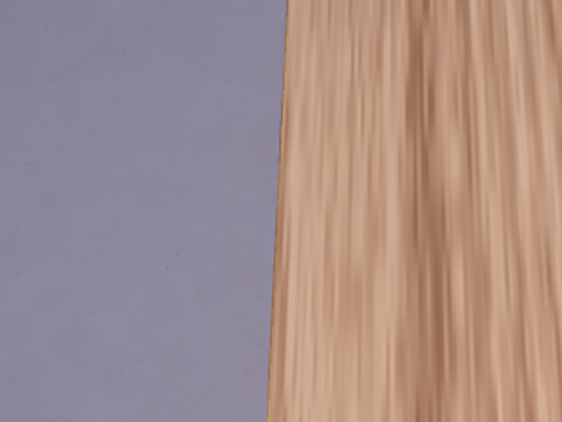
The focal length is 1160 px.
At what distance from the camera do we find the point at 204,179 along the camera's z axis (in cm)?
157.9

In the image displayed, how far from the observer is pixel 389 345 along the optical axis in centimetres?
52.8

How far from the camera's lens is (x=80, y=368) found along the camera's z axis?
1.536 metres

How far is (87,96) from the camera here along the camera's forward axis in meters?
1.708
